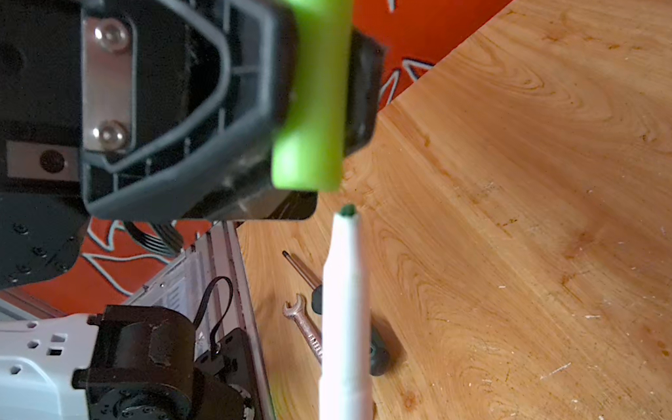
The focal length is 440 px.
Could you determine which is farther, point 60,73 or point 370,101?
point 60,73

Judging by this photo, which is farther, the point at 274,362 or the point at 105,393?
the point at 274,362

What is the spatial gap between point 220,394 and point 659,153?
1.295 feet

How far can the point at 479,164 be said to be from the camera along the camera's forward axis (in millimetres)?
434

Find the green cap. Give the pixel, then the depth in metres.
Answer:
(313, 36), 0.066 metres

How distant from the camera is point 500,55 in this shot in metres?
0.52

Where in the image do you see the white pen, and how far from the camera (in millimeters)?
[344, 343], 75 millimeters

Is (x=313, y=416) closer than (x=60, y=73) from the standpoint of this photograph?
No

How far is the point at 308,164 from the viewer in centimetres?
6.8

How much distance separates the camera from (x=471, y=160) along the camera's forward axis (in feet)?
1.46

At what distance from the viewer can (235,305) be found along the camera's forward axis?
51.3 cm

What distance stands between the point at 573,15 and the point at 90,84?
522 millimetres

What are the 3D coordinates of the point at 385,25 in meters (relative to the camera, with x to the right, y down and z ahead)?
(0.064, -0.219, 0.595)

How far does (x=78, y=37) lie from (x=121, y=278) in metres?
0.61

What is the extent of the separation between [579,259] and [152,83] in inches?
12.31

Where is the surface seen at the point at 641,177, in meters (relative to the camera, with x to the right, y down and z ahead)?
(0.231, -0.022, 0.331)

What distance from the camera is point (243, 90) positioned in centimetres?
6.9

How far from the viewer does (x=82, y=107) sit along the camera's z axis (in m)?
0.11

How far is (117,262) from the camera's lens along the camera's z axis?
2.090 feet
